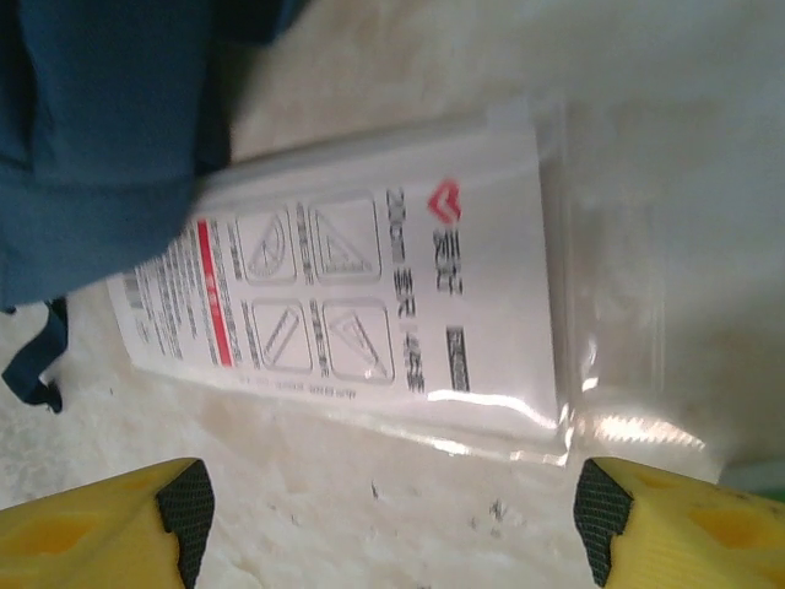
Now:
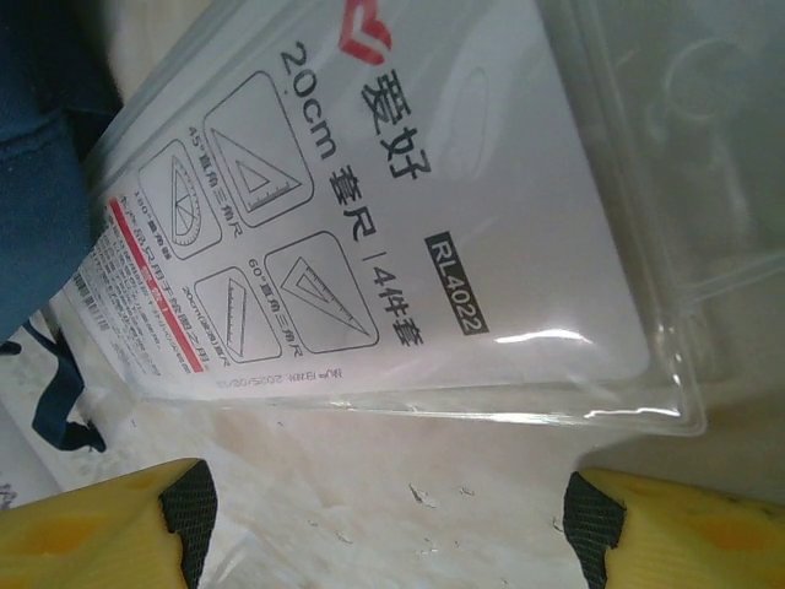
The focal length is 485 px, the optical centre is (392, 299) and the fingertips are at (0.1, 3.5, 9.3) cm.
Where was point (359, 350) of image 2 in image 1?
[376, 383]
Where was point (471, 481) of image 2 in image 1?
[422, 486]
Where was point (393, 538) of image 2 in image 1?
[342, 524]
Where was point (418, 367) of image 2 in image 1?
[416, 404]
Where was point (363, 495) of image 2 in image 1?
[327, 486]
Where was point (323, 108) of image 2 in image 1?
[403, 232]
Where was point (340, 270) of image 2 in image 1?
[380, 329]
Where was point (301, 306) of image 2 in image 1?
[340, 342]
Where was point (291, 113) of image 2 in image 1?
[381, 226]
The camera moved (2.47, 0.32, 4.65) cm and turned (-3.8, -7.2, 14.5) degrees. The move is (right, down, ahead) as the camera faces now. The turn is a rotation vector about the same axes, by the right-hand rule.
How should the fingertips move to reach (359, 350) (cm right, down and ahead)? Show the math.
Match in image 1: (376, 383)
Lens distortion: small
Corrected for the turn = (376, 383) rotated by (3.8, 7.2, -14.5) degrees = (454, 345)
Parallax in x = 454 - 359 = 95 px
Pixels from centre = 454 - 392 = 62 px
Depth = (focal length * move right - pixels from centre * move ahead) / parallax = (485 * 2.47 - 62 * 4.65) / 95 = (1197.95 - 288.3) / 95 = 909.65 / 95 = 9.6 cm
Right of the camera = (x - centre x) * depth / focal length = (359 - 392) * 9.6 / 485 = -0.7 cm
Down from the camera = (y - centre y) * depth / focal length = (350 - 299) * 9.6 / 485 = 1.0 cm
From the fingertips = (right, down, depth) - fingertips = (-0.7, 1.0, 9.6) - (0.1, 3.5, 9.3) = (-0.8, -2.5, 0.3) cm
Between the fingers? no
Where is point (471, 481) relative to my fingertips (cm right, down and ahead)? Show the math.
Match in image 1: (422, 486)
Lens distortion: small
Corrected for the turn = (422, 486) rotated by (3.8, 7.2, -14.5) degrees = (524, 433)
Parallax in x = 524 - 471 = 53 px
Pixels from centre = 524 - 392 = 132 px
Depth = (focal length * move right - pixels from centre * move ahead) / parallax = (485 * 2.47 - 132 * 4.65) / 53 = (1197.95 - 613.8) / 53 = 584.15 / 53 = 11.0 cm
Right of the camera = (x - centre x) * depth / focal length = (471 - 392) * 11.0 / 485 = 1.8 cm
Down from the camera = (y - centre y) * depth / focal length = (481 - 299) * 11.0 / 485 = 4.1 cm
From the fingertips = (right, down, depth) - fingertips = (1.8, 4.1, 11.0) - (0.1, 3.5, 9.3) = (1.7, 0.6, 1.7) cm
Between the fingers? maybe
